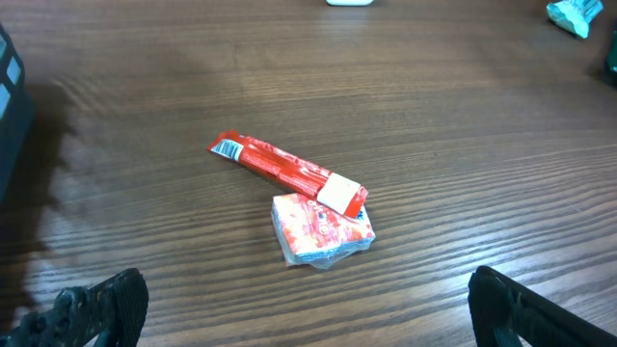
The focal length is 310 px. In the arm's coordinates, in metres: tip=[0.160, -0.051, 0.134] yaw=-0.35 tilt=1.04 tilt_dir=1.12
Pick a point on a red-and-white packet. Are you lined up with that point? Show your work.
Red-and-white packet: at (313, 181)
Going straight down, the gripper lands at: (272, 336)
Gap right in the picture: about 0.024 m
Gap up in the picture: about 0.110 m
Picture right, in the arm's axes = (cos(yaw), sin(yaw)) = (cos(-0.35), sin(-0.35)) = (0.939, -0.343)
Picture up, in the arm's axes = (-sin(yaw), cos(yaw)) = (0.343, 0.939)
Move = gap right * picture right + gap up * picture up = 0.024 * (0.939, -0.343) + 0.110 * (0.343, 0.939) = (0.060, 0.095) m
Target = tip + move = (0.160, -0.051) + (0.060, 0.095) = (0.220, 0.044) m
Length of the move = sqrt(0.060^2 + 0.095^2) = 0.112 m
Lined up (within 0.02 m)? 0.112 >= 0.02, so no
